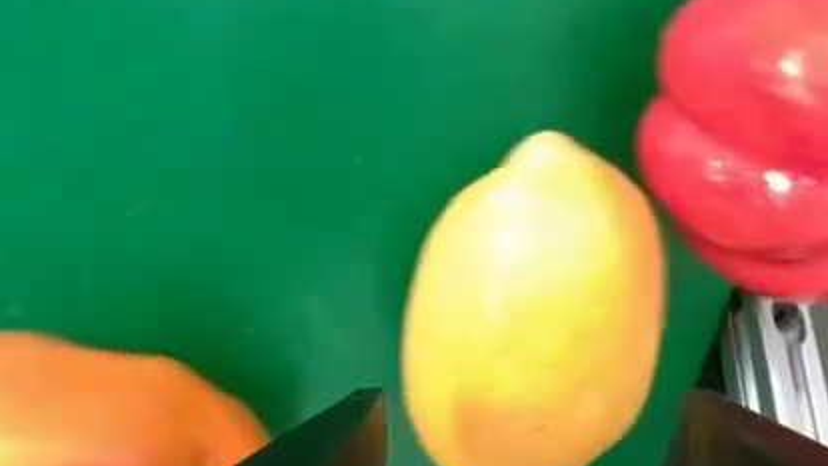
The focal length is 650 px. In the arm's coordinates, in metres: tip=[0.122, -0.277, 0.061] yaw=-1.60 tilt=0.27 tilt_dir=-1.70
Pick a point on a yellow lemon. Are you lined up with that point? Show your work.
Yellow lemon: pixel (535, 315)
Going straight down, the gripper lands at: (508, 374)
Gap right in the image ≈ 0.005 m
Gap up in the image ≈ 0.012 m
Image right, in the arm's axes = (cos(yaw), sin(yaw)) = (cos(-1.60), sin(-1.60)) = (-0.029, -1.000)
Image up, in the arm's axes = (-sin(yaw), cos(yaw)) = (1.000, -0.029)
Move = gap right · image right + gap up · image up = 0.005 · (-0.029, -1.000) + 0.012 · (1.000, -0.029) = (0.012, -0.005) m
New position = tip + move = (0.122, -0.277) + (0.012, -0.005) = (0.134, -0.282) m
Distance to move = √(0.012² + (-0.005)²) = 0.013 m
Lined up (within 0.02 m)? 0.013 < 0.02, so yes
